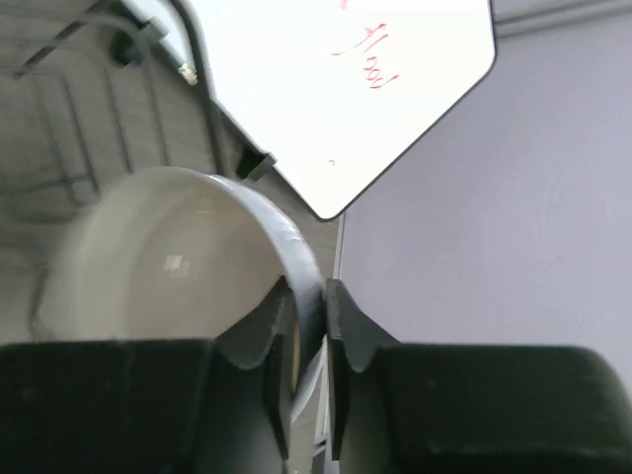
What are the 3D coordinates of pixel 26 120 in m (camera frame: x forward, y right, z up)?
(0.228, -0.173, 0.069)

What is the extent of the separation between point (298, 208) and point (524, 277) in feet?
1.035

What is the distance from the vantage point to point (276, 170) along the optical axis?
39.0cm

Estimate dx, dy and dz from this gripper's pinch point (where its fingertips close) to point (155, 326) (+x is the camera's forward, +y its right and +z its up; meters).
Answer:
(0.013, -0.066, -0.020)

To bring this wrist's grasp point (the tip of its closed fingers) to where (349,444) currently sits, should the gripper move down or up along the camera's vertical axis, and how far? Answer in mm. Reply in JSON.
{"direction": "down", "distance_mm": 17}

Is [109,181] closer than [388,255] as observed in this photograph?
Yes

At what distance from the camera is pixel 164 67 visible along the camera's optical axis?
0.305 metres

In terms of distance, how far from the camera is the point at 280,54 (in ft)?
1.061

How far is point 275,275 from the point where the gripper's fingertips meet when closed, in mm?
14

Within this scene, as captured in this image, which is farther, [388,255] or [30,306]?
[388,255]

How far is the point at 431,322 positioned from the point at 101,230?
50.8 centimetres

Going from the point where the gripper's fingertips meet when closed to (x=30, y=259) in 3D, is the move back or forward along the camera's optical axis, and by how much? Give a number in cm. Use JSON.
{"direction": "forward", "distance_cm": 8.3}

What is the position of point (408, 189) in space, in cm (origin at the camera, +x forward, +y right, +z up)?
(61.6, 14.5, 7.5)

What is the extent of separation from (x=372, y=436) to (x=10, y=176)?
26.2 cm

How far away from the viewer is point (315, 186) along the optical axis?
0.429 meters

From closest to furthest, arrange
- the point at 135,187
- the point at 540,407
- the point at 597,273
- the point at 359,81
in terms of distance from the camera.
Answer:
the point at 540,407 → the point at 135,187 → the point at 359,81 → the point at 597,273

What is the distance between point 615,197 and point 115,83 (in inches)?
21.79

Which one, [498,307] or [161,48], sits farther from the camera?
[498,307]

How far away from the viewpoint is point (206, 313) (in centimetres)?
16.3

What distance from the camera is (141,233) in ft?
0.512

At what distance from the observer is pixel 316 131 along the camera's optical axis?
0.388m

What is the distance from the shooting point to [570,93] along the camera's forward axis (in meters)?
0.513

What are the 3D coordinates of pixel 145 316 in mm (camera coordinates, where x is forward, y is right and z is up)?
(162, -73, -34)

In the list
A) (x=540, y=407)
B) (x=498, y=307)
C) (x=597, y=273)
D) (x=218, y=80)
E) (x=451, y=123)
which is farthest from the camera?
(x=451, y=123)

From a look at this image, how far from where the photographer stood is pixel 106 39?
266mm

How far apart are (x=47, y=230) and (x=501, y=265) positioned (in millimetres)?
514

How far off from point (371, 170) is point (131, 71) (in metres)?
0.274
